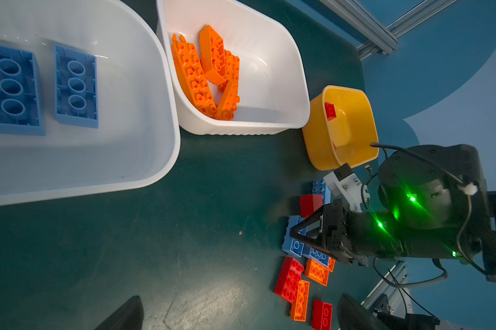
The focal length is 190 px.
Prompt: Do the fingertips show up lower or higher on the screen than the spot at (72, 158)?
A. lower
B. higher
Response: A

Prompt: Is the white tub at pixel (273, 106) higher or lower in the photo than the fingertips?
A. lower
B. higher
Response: B

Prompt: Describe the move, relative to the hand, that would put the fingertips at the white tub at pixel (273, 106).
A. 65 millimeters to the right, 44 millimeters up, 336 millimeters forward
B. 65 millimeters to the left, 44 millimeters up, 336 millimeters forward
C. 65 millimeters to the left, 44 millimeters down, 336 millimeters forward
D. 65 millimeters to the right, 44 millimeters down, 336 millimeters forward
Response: A

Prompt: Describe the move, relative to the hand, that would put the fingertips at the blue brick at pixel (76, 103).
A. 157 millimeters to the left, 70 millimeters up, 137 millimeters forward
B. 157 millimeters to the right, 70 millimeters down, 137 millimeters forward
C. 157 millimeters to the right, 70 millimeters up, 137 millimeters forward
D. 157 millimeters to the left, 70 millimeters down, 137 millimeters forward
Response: A

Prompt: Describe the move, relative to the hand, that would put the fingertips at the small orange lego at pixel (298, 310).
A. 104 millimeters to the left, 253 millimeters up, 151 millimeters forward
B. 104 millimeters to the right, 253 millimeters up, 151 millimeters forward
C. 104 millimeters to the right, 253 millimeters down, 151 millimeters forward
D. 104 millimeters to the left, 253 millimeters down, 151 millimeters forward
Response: C

